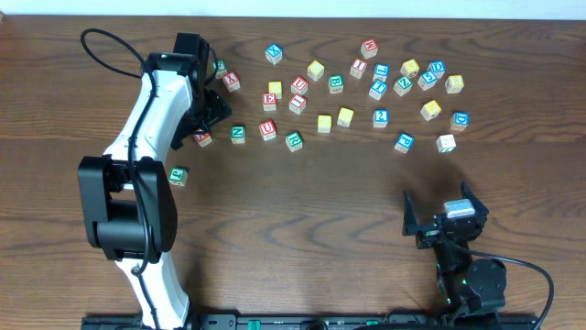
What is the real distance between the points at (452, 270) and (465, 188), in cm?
14.9
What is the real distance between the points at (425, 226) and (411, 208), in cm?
4.3
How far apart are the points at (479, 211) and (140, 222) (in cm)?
53.3
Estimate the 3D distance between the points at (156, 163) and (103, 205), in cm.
8.0
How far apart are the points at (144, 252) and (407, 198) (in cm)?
45.7
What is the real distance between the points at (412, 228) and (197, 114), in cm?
42.6
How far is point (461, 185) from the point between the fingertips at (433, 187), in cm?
4.8
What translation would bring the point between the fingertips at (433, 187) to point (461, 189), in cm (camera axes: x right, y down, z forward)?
4.8, 0.3, -1.0
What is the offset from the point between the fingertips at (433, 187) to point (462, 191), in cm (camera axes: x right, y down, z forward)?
5.0, 0.6, -0.9
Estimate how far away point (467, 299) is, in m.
0.63
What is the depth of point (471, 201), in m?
0.72
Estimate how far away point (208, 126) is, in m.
0.81
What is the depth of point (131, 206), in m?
0.51
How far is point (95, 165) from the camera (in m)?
0.48
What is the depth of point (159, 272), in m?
0.57
